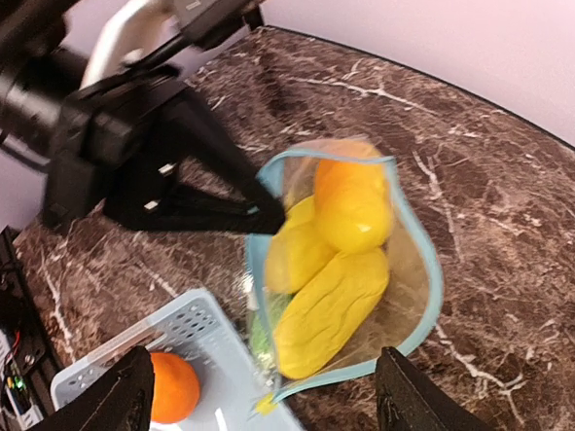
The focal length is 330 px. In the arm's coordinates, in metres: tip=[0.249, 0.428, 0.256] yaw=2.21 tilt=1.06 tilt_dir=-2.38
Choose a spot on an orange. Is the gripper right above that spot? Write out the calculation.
Orange: pixel (176, 386)
Where the gripper would land: (306, 384)
Error right in the picture ≈ -0.121 m
Error up in the picture ≈ -0.002 m
Picture right, in the arm's axes = (cos(yaw), sin(yaw)) = (cos(2.21), sin(2.21)) = (-0.597, 0.803)
Picture up, in the arm's axes = (-sin(yaw), cos(yaw)) = (-0.803, -0.597)
Move = error right × picture right + error up × picture up = -0.121 × (-0.597, 0.803) + (-0.002) × (-0.803, -0.597) = (0.074, -0.096) m
Goal = tip + move = (0.249, 0.428) + (0.074, -0.096) = (0.323, 0.332) m
Length of the move = √(0.074² + (-0.096)²) = 0.121 m
Lined up (within 0.02 m)? 0.121 ≥ 0.02, so no
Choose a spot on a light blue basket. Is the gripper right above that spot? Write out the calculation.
Light blue basket: pixel (270, 175)
Where the gripper would land: (306, 384)
Error right in the picture ≈ -0.001 m
Error up in the picture ≈ 0.089 m
Picture right, in the arm's axes = (cos(yaw), sin(yaw)) = (cos(2.21), sin(2.21)) = (-0.597, 0.803)
Picture up, in the arm's axes = (-sin(yaw), cos(yaw)) = (-0.803, -0.597)
Move = error right × picture right + error up × picture up = -0.001 × (-0.597, 0.803) + 0.089 × (-0.803, -0.597) = (-0.071, -0.054) m
Goal = tip + move = (0.249, 0.428) + (-0.071, -0.054) = (0.178, 0.374) m
Length of the move = √((-0.071)² + (-0.054)²) = 0.089 m
Lined up (within 0.02 m)? 0.089 ≥ 0.02, so no
